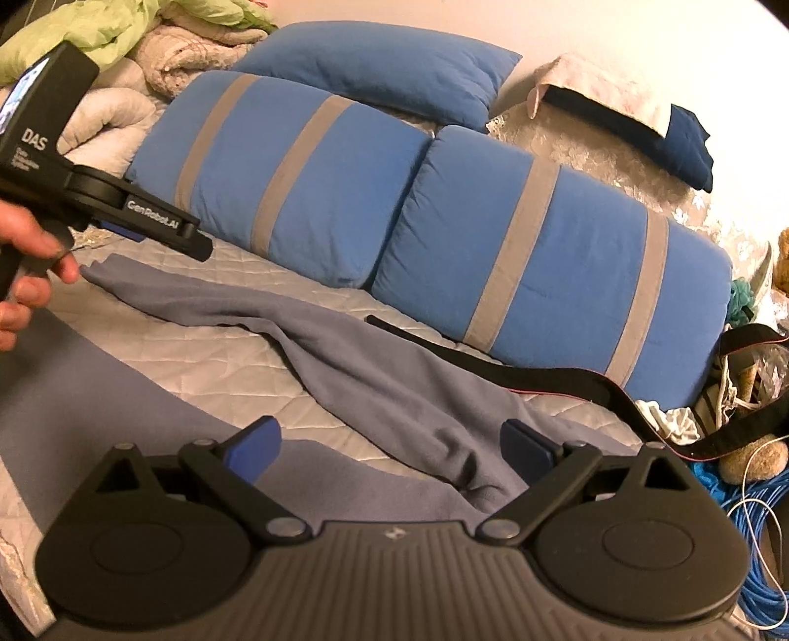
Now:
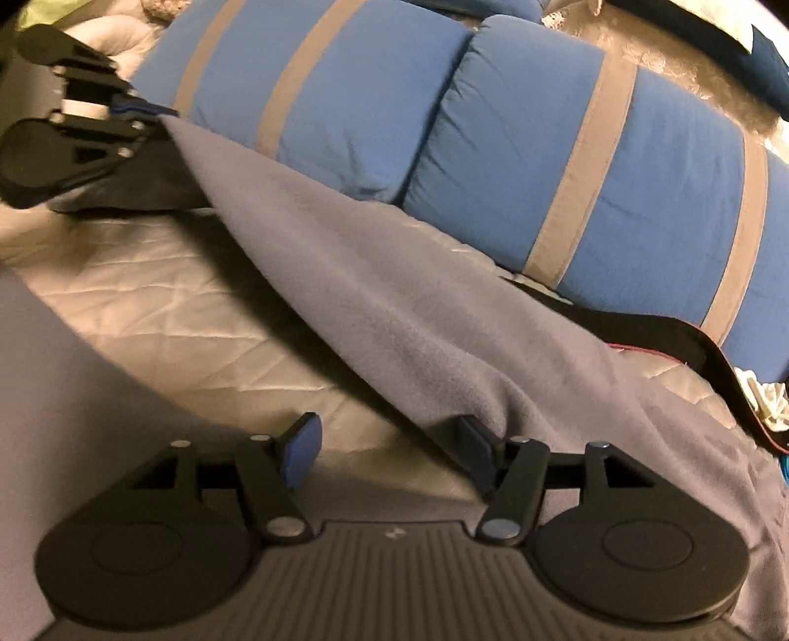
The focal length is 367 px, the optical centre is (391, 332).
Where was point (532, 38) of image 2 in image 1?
[475, 149]
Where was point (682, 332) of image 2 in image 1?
[587, 378]
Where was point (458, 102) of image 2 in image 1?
[414, 209]
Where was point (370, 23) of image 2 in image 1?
[347, 133]
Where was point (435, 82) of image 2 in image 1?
[398, 189]
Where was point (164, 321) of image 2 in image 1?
[225, 383]
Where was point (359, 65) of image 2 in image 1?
[338, 172]
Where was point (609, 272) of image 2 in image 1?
[528, 338]
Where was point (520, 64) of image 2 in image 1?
[464, 176]
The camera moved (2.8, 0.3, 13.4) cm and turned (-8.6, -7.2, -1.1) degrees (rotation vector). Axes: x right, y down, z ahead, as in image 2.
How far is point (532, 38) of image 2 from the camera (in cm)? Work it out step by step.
Match in image 1: (475, 149)
Lens distortion: too large to triangulate
Estimated depth ≈ 31.2 cm
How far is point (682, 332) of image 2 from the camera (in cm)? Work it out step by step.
Match in image 1: (587, 378)
Lens distortion: too large to triangulate
Estimated depth ≈ 28.7 cm
